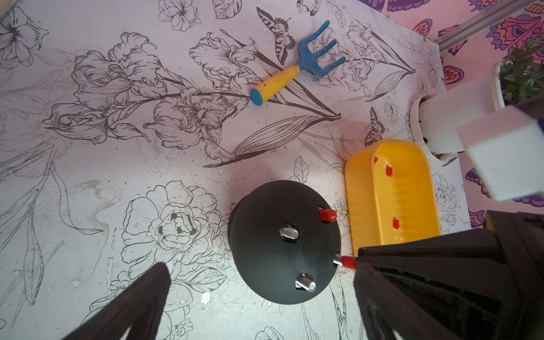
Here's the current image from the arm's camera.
the bare silvery screw @ (x=303, y=282) depth along approach from the fingertips: 3.6 centimetres
jaw tips to the yellow tray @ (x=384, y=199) forward along the gripper's pointing direction: 25.6 centimetres
the yellow tray left or right of hand: right
lateral gap from the fingertips to the bare silvery screw @ (x=303, y=282): right by 3.3 centimetres
